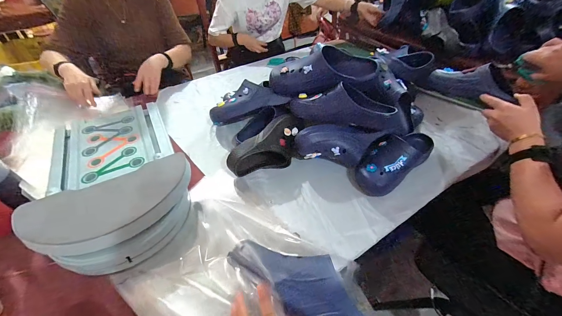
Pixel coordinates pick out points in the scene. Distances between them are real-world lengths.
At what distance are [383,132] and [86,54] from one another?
1.226m

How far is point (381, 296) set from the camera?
98.1 centimetres

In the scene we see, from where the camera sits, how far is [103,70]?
107.7 centimetres

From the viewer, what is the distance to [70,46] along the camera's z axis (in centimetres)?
100.9

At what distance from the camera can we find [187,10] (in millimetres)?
2194

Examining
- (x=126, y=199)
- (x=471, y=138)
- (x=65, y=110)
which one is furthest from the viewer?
(x=65, y=110)

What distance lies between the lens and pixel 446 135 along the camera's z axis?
2.438 feet

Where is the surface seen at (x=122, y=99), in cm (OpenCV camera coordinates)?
(-59.6, -21.9, 91.1)

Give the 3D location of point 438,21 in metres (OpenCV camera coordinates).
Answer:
(0.582, -0.504, 0.897)

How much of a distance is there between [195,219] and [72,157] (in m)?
0.368

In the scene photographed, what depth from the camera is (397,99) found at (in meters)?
0.692

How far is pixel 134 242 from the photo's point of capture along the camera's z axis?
488mm

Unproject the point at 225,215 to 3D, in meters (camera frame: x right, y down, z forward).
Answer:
(-0.131, 0.136, 0.569)

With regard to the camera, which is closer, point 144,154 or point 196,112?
point 144,154

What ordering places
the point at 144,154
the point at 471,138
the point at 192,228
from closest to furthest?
1. the point at 192,228
2. the point at 144,154
3. the point at 471,138

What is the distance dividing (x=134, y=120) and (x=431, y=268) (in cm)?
104.3

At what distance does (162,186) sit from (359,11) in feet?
3.704

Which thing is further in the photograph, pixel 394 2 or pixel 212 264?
pixel 394 2

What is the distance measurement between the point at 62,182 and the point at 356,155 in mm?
720

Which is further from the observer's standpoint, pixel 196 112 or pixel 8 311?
pixel 196 112

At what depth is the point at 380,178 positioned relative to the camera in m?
0.599

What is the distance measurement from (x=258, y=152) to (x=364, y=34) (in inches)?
35.93

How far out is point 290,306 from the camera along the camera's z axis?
35.1 cm
